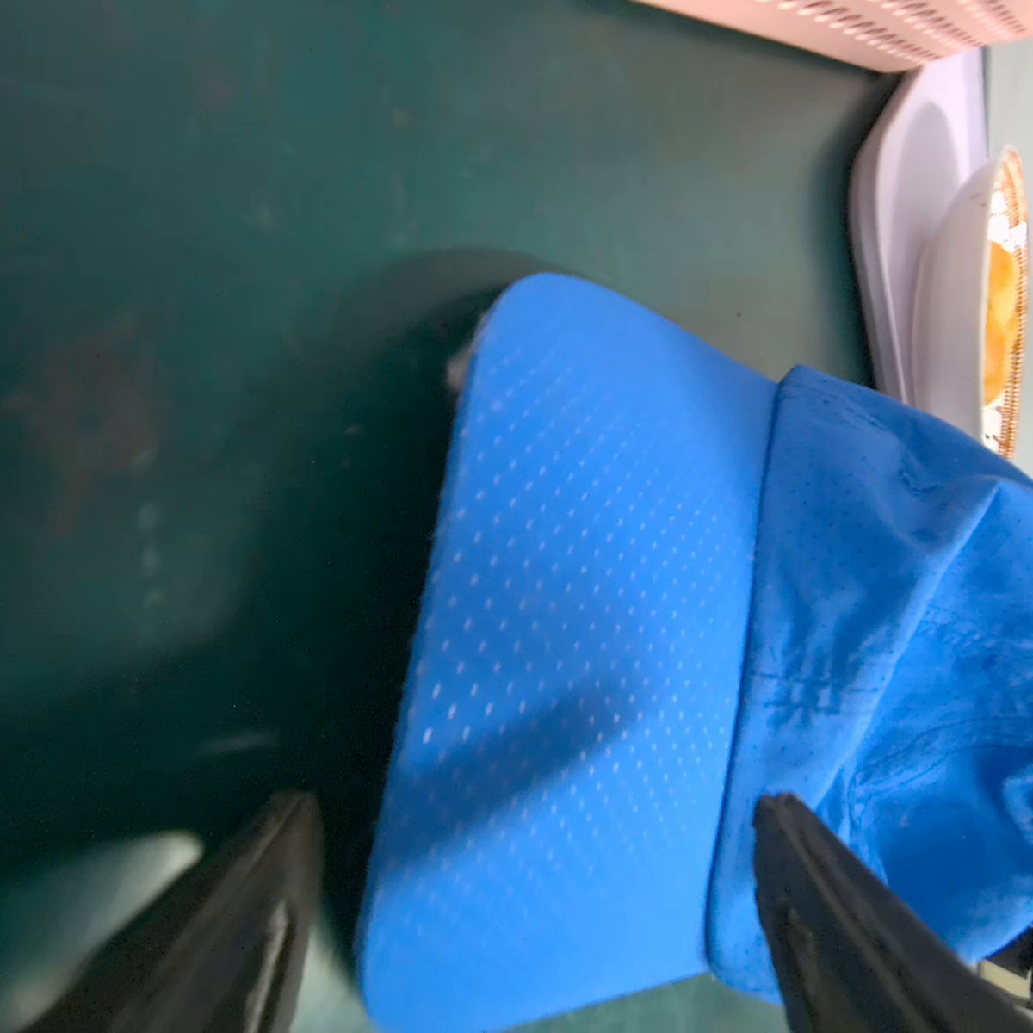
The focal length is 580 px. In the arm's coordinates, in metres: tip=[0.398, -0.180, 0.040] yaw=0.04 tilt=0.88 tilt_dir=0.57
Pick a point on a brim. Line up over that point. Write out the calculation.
Brim: pixel (564, 737)
Spot straight below the gripper: (535, 826)
Error right in the picture ≈ 0.004 m
Error up in the picture ≈ 0.015 m
Picture right, in the arm's axes = (cos(yaw), sin(yaw)) = (cos(0.04), sin(0.04)) = (0.999, 0.040)
Picture up, in the arm's axes = (-sin(yaw), cos(yaw)) = (-0.040, 0.999)
Move = error right × picture right + error up × picture up = 0.004 × (0.999, 0.040) + 0.015 × (-0.040, 0.999) = (0.003, 0.015) m
Goal = tip + move = (0.398, -0.180) + (0.003, 0.015) = (0.401, -0.165) m
Distance to move = √(0.003² + 0.015²) = 0.015 m
Lined up to begin with (within 0.02 m)? 0.015 < 0.02, so yes
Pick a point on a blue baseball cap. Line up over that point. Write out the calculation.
Blue baseball cap: pixel (753, 590)
Spot straight below the gripper: (535, 826)
Error right in the picture ≈ 0.054 m
Error up in the picture ≈ 0.031 m
Picture right, in the arm's axes = (cos(yaw), sin(yaw)) = (cos(0.04), sin(0.04)) = (0.999, 0.040)
Picture up, in the arm's axes = (-sin(yaw), cos(yaw)) = (-0.040, 0.999)
Move = error right × picture right + error up × picture up = 0.054 × (0.999, 0.040) + 0.031 × (-0.040, 0.999) = (0.053, 0.033) m
Goal = tip + move = (0.398, -0.180) + (0.053, 0.033) = (0.451, -0.147) m
Distance to move = √(0.053² + 0.033²) = 0.062 m
Lined up to begin with (within 0.02 m)? 0.062 ≥ 0.02, so no
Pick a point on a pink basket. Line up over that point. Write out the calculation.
Pink basket: pixel (914, 40)
Spot straight below the gripper: (535, 826)
Error right in the picture ≈ 0.201 m
Error up in the picture ≈ 0.206 m
Picture right, in the arm's axes = (cos(yaw), sin(yaw)) = (cos(0.04), sin(0.04)) = (0.999, 0.040)
Picture up, in the arm's axes = (-sin(yaw), cos(yaw)) = (-0.040, 0.999)
Move = error right × picture right + error up × picture up = 0.201 × (0.999, 0.040) + 0.206 × (-0.040, 0.999) = (0.193, 0.214) m
Goal = tip + move = (0.398, -0.180) + (0.193, 0.214) = (0.591, 0.034) m
Distance to move = √(0.193² + 0.214²) = 0.288 m
Lined up to begin with (within 0.02 m)? 0.288 ≥ 0.02, so no
